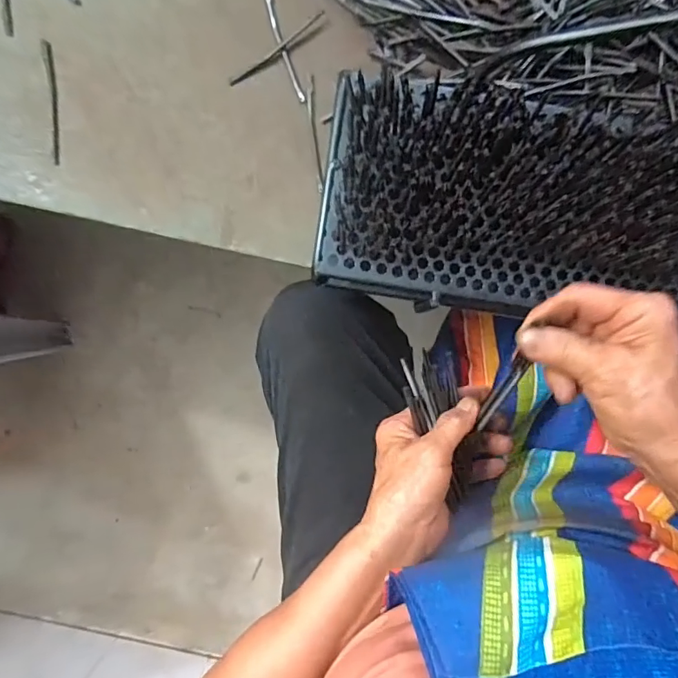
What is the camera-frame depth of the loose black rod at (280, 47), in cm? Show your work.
Edges: (230, 86), (325, 14)
True size across the view ≈ 9.9 cm
Size in the image = sqrt((325 - 230)^2 + (86 - 14)^2) = 119 px
Focal length ≈ 480 px
Depth = focal length * true size / size in the image = 480 * 9.9 / 119 = 39.9 cm
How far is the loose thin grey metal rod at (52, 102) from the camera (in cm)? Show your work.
Edges: (46, 40), (59, 165)
True size across the view ≈ 10.6 cm
Size in the image = sqrt((59 - 46)^2 + (165 - 40)^2) = 126 px
Depth = focal length * true size / size in the image = 480 * 10.6 / 126 = 40.4 cm
